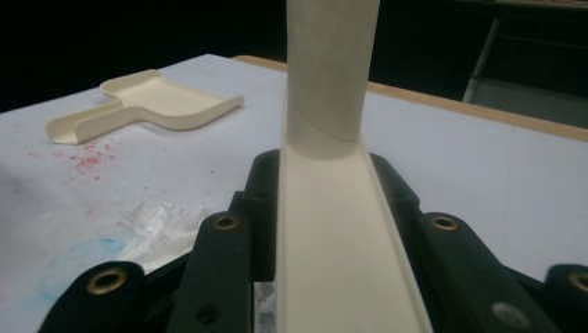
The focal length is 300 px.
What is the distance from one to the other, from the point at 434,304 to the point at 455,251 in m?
0.01

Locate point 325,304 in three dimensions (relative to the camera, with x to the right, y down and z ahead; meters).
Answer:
(0.006, 0.028, 0.060)

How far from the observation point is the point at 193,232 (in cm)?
21.1

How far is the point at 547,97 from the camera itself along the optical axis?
1.26 m

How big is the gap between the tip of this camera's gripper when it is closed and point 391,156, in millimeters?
207

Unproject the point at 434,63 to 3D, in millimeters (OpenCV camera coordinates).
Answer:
(710, -519, 1508)

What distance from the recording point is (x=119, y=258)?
7.57 inches

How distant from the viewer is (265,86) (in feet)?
1.47

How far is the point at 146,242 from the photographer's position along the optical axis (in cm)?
20.2

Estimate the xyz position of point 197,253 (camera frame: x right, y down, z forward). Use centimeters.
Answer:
(-2.0, 1.8, 6.2)

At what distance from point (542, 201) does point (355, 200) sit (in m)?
0.25

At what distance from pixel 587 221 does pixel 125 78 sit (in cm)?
51.7

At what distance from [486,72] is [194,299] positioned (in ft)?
5.44

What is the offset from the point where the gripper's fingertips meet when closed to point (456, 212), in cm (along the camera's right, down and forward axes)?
(11.8, 3.0, 12.1)

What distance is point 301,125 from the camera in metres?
0.09

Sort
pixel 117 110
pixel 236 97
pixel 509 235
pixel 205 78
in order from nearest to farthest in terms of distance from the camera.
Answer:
1. pixel 509 235
2. pixel 117 110
3. pixel 236 97
4. pixel 205 78

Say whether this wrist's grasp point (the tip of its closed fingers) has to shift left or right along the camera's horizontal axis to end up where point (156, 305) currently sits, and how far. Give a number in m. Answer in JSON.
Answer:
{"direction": "left", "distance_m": 0.038}

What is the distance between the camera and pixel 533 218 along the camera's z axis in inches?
9.08

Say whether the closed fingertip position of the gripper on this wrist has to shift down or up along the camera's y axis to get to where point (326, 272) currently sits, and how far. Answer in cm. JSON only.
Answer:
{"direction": "down", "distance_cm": 1.7}

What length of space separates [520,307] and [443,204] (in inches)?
8.23

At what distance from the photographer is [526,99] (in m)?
1.31

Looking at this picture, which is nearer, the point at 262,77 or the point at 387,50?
the point at 262,77

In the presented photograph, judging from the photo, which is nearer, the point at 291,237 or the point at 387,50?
the point at 291,237

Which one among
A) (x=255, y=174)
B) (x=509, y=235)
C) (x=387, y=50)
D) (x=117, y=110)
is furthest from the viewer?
(x=387, y=50)

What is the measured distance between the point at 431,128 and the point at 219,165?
24.5cm

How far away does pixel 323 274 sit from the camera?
6.6 cm

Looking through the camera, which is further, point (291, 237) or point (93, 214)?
point (93, 214)
